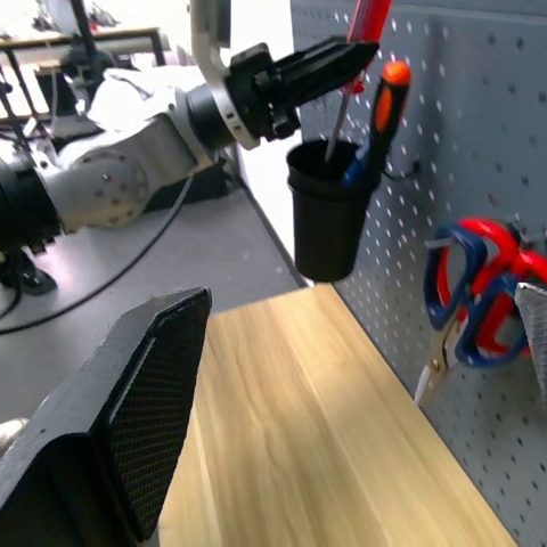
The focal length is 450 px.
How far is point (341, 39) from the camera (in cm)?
30.8
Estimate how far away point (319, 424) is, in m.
0.478
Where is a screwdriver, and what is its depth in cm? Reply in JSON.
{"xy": [392, 90], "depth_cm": 30.9}
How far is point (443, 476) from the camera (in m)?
0.418
